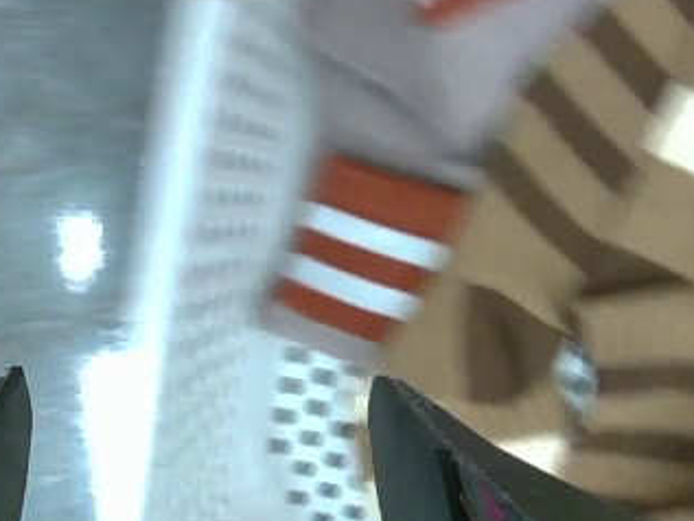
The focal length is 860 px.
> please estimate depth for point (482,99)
287 millimeters
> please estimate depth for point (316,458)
319 millimeters
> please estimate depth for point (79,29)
312 millimeters
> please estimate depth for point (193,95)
226 millimeters
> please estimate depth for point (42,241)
321 millimeters
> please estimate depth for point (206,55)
225 millimeters
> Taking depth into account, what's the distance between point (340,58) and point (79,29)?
104 millimeters
